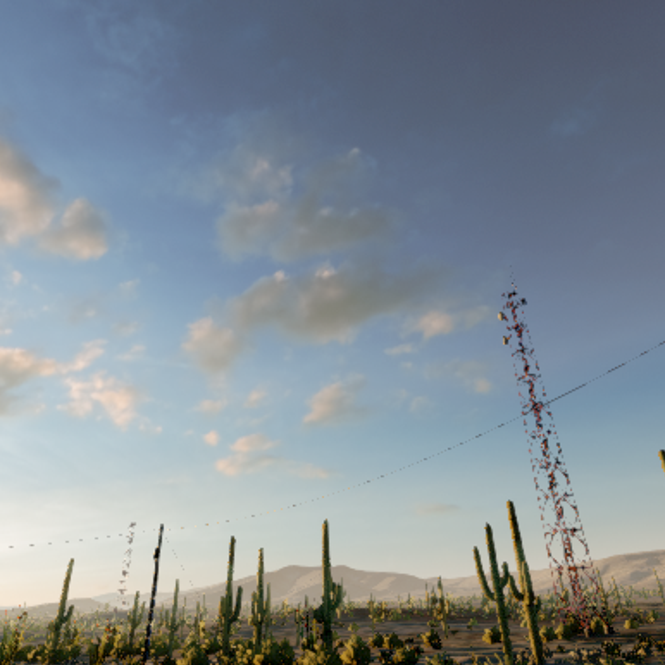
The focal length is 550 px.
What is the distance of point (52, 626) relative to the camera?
7214 centimetres

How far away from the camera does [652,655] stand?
44.6 m

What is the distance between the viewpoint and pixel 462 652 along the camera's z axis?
197 feet

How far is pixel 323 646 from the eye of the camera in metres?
37.6

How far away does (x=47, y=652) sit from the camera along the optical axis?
71306 mm
